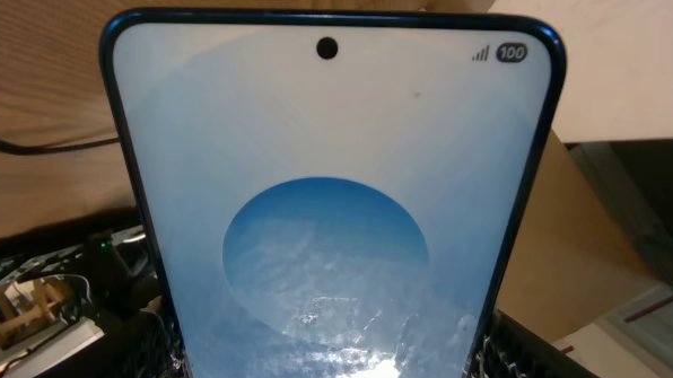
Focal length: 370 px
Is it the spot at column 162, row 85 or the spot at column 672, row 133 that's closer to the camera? It's the spot at column 162, row 85.
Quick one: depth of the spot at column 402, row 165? 7.3 cm, roughly.
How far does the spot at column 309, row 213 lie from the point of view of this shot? 7.7 cm.
